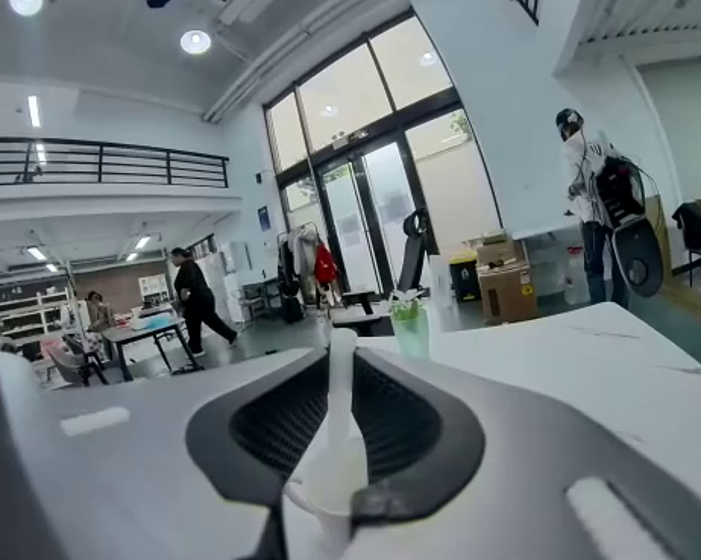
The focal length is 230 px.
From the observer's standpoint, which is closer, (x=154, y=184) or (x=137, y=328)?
(x=137, y=328)

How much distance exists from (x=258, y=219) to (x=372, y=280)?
97.15 inches

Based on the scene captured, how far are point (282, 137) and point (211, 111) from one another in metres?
1.822

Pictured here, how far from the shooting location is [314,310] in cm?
384.8

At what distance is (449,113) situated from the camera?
238.3 centimetres

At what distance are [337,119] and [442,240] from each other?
8.403 feet

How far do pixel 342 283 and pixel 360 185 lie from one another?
164.7 cm

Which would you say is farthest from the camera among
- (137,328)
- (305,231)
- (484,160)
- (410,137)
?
(305,231)

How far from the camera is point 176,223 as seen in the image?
4.416m

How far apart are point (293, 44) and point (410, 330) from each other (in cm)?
462.4

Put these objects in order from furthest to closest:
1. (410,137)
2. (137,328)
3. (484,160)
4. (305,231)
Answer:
(305,231), (410,137), (484,160), (137,328)

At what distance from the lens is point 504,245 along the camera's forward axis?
2.106m

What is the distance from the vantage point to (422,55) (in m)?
2.216

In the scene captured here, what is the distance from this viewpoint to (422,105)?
8.048 feet

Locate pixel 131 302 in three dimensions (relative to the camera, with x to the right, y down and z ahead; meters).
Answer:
(-6.373, 0.956, 5.224)

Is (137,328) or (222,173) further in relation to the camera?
(222,173)

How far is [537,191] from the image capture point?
1.993 metres

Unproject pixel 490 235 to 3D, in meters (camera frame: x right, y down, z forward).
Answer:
(1.545, -0.435, 2.274)

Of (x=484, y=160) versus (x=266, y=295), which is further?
(x=266, y=295)

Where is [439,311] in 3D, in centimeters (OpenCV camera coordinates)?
(105.8, 40.0, 269.7)

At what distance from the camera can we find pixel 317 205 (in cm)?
379.2

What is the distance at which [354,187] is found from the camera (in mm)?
3387

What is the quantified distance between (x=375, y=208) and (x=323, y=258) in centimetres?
109.0
